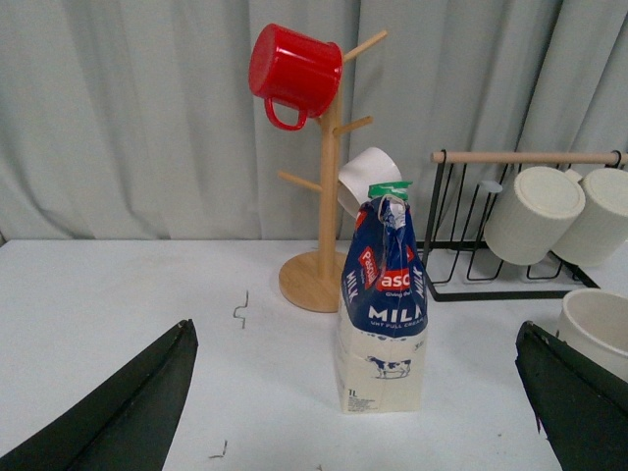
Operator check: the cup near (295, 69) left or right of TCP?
left
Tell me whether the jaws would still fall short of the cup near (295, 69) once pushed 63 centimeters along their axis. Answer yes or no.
no
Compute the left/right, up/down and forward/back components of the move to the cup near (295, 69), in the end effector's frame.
left 2.5 centimeters, up 2.7 centimeters, forward 31.1 centimeters
